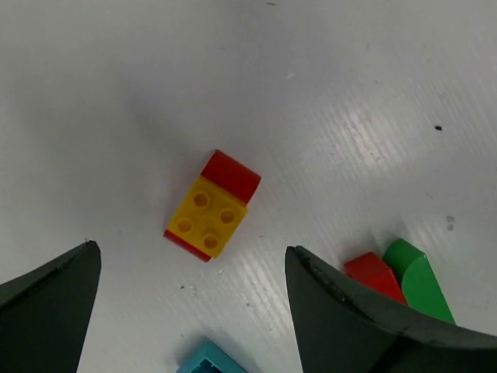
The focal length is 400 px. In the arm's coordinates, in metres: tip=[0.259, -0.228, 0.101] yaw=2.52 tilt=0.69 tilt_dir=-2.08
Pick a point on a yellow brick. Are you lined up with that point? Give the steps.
Yellow brick: pixel (210, 214)
Spot straight below the gripper: (206, 220)
Error right in the image: about 0.001 m
Error up in the image: about 0.003 m
Image right, in the arm's axes = (cos(yaw), sin(yaw)) = (cos(2.52), sin(2.52)) = (-0.813, 0.582)
Image up, in the arm's axes = (-sin(yaw), cos(yaw)) = (-0.582, -0.813)
Move = error right * image right + error up * image up = 0.001 * (-0.813, 0.582) + 0.003 * (-0.582, -0.813) = (-0.003, -0.002) m
Goal = tip + move = (0.259, -0.228) + (-0.003, -0.002) = (0.256, -0.230) m
Distance to move = sqrt((-0.003)^2 + (-0.002)^2) = 0.004 m
Lined up (within 0.02 m)? 0.004 < 0.02, so yes
